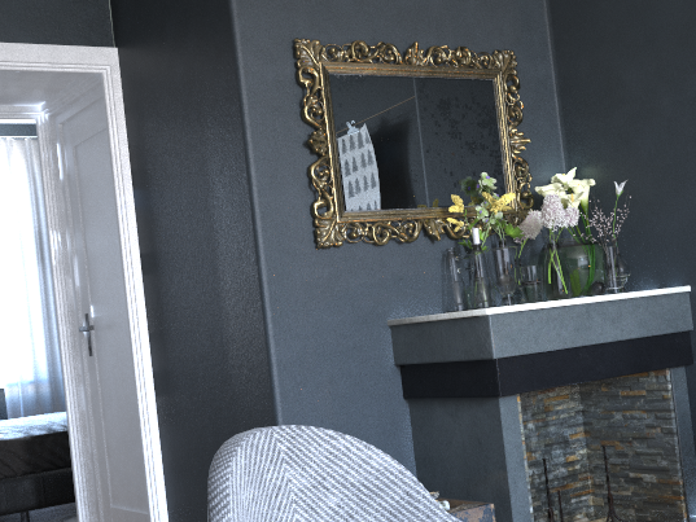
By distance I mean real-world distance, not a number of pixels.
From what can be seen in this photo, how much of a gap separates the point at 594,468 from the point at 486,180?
1277mm

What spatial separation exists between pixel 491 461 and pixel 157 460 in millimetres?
1675

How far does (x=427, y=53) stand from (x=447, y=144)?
1.19 feet

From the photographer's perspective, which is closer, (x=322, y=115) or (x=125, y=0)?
(x=322, y=115)

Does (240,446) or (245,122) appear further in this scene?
(245,122)

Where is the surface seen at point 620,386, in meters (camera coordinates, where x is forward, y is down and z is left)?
(4.53, 0.50, -1.09)

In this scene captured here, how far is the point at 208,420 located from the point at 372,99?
1405mm

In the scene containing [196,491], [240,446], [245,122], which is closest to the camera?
[240,446]

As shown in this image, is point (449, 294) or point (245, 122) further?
point (449, 294)

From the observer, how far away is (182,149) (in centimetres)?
457

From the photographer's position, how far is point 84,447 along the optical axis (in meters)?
5.76

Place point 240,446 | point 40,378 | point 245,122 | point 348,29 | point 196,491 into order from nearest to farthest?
point 240,446 < point 245,122 < point 348,29 < point 196,491 < point 40,378

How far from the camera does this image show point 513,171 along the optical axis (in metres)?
4.69

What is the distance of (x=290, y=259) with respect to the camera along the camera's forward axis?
4.14 metres

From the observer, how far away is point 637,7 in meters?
4.48

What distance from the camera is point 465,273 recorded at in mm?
4546

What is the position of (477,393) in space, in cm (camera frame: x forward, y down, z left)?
(393, 46, -45)

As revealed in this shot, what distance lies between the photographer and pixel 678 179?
14.3 feet

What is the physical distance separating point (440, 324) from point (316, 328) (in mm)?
451

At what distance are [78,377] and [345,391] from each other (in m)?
2.06

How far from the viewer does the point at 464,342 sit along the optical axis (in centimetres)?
394

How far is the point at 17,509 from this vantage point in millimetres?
6380

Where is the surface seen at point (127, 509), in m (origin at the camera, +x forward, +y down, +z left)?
(5.44, 1.17, 1.03)
